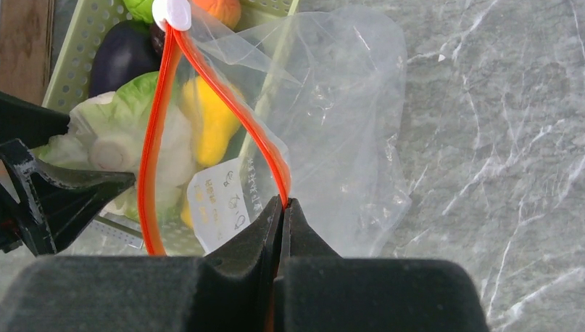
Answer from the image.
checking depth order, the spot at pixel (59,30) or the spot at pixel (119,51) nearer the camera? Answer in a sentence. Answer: In the depth comparison of the spot at pixel (59,30) and the spot at pixel (119,51), the closer one is the spot at pixel (119,51).
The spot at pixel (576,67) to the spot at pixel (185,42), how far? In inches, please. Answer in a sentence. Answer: From the spot at pixel (576,67) to the spot at pixel (185,42) it is 16.5 inches.
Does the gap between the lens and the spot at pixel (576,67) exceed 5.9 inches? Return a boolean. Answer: true
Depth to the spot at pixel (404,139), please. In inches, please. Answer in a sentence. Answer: The spot at pixel (404,139) is at a depth of 14.0 inches.
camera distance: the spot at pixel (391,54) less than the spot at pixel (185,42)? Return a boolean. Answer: false
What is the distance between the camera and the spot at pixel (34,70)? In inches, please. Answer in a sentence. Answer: By my estimate, the spot at pixel (34,70) is 15.3 inches from the camera.
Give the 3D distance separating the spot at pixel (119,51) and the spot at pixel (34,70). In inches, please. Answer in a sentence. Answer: The spot at pixel (119,51) and the spot at pixel (34,70) are 6.4 inches apart.
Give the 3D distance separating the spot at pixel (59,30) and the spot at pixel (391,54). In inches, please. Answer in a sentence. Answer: The spot at pixel (59,30) and the spot at pixel (391,54) are 16.4 inches apart.
